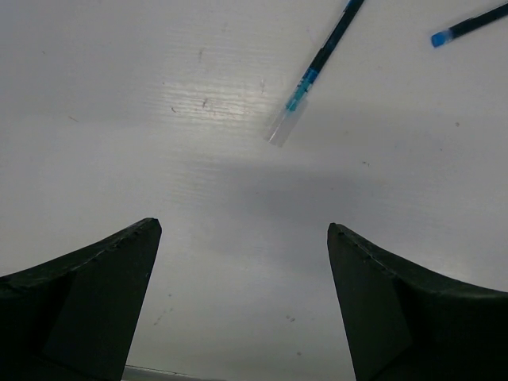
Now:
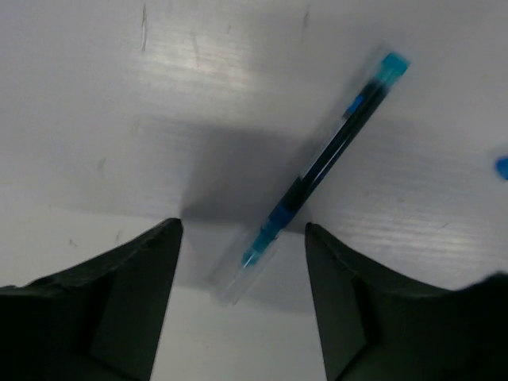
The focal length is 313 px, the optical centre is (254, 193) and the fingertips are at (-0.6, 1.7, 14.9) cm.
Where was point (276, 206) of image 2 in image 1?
[307, 69]
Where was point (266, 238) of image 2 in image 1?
[301, 90]
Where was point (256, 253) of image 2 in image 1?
[296, 100]
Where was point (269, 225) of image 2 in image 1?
[303, 82]
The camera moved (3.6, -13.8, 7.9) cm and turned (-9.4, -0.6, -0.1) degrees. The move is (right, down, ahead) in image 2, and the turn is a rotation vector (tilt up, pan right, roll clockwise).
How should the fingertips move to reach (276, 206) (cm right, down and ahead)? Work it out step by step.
Same point in image 1: (307, 69)
Lens distortion: small
Corrected for the turn = (307, 69) rotated by (9.4, 0.6, 0.1) degrees = (315, 5)
Shift in y = 5 - 206 = -201 px
Pixels from centre = 5 - 193 = -188 px
Depth = (focal length × move down - pixels from centre × move ahead) / shift = (313 × (-13.8) - (-188) × 7.9) / (-201) = (-4319.4 - (-1485.2)) / (-201) = -2834.2 / (-201) = 14.1 cm
Right of the camera = (x - centre x) × depth / focal length = (276 - 254) × 14.1 / 313 = 1.0 cm
Down from the camera = (y - centre y) × depth / focal length = (206 - 193) × 14.1 / 313 = 0.6 cm
From the fingertips = (right, down, depth) - fingertips = (1.0, 0.6, 14.1) - (-0.6, 1.7, 14.9) = (1.6, -1.1, -0.8) cm
Is that point where the fingertips would close? maybe
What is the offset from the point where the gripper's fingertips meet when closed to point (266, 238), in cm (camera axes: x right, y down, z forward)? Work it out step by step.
Same point in image 1: (301, 90)
Lens distortion: small
Corrected for the turn = (301, 90) rotated by (9.4, 0.6, 0.1) degrees = (308, 29)
Shift in y = 29 - 238 = -209 px
Pixels from centre = 29 - 193 = -164 px
Depth = (focal length × move down - pixels from centre × move ahead) / shift = (313 × (-13.8) - (-164) × 7.9) / (-209) = (-4319.4 - (-1295.6)) / (-209) = -3023.8 / (-209) = 14.5 cm
Right of the camera = (x - centre x) × depth / focal length = (266 - 254) × 14.5 / 313 = 0.6 cm
Down from the camera = (y - centre y) × depth / focal length = (238 - 193) × 14.5 / 313 = 2.1 cm
From the fingertips = (right, down, depth) - fingertips = (0.6, 2.1, 14.5) - (-0.6, 1.7, 14.9) = (1.2, 0.4, -0.4) cm
Is that point where the fingertips would close? yes
